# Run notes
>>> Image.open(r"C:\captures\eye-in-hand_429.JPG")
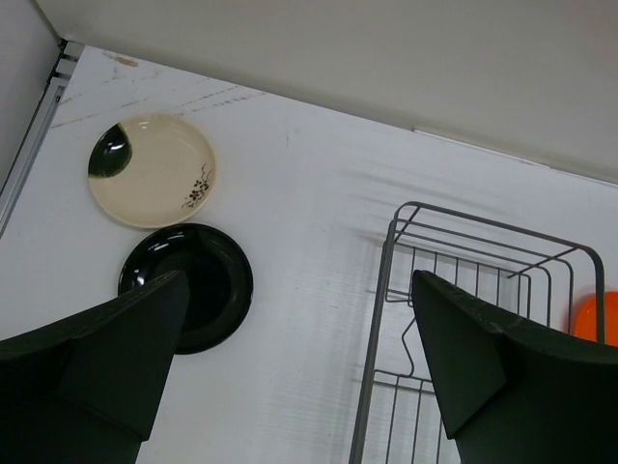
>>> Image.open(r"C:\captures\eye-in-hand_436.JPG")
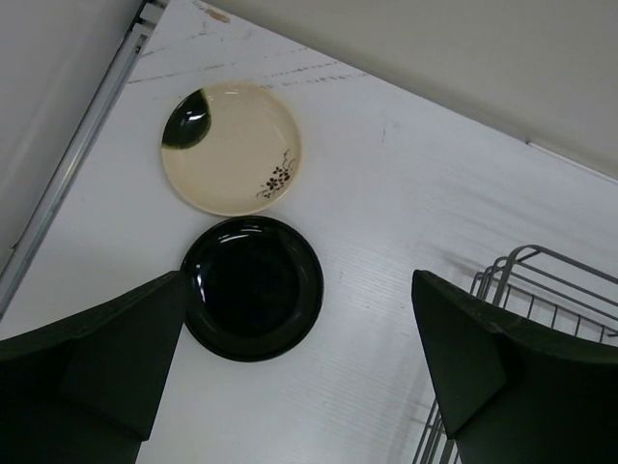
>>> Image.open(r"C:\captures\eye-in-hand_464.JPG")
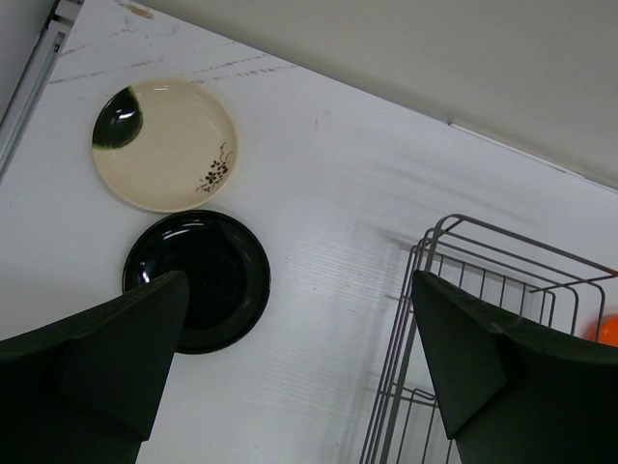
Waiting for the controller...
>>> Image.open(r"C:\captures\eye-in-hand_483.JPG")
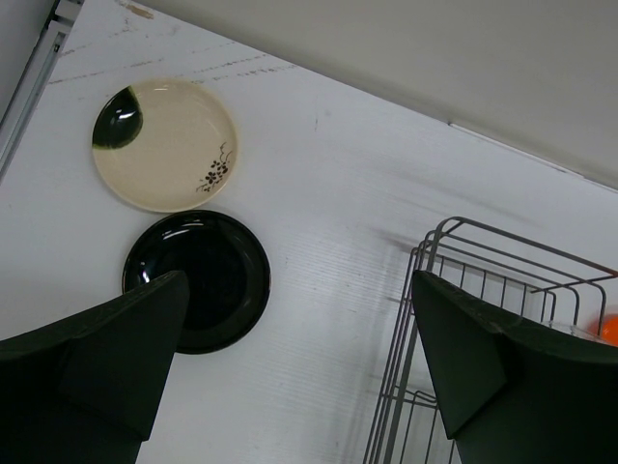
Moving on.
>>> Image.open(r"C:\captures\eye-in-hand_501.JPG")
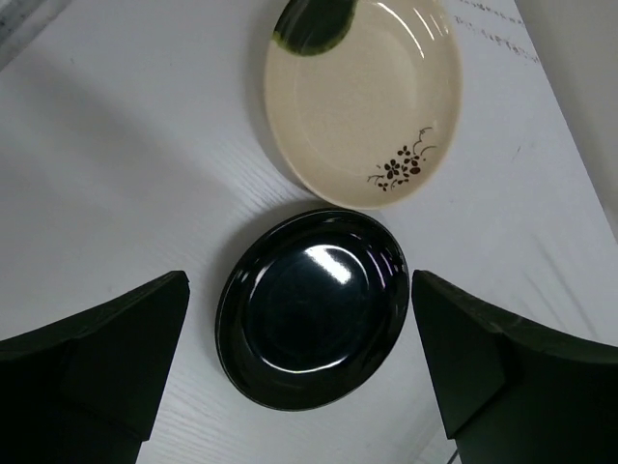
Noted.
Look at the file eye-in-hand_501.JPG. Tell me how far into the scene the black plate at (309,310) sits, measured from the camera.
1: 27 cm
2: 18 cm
1
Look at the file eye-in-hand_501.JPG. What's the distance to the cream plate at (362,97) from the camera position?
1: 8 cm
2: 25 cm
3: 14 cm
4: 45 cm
2
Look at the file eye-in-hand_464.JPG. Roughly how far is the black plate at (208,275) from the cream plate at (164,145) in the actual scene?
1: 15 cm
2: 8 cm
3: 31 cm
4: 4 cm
1
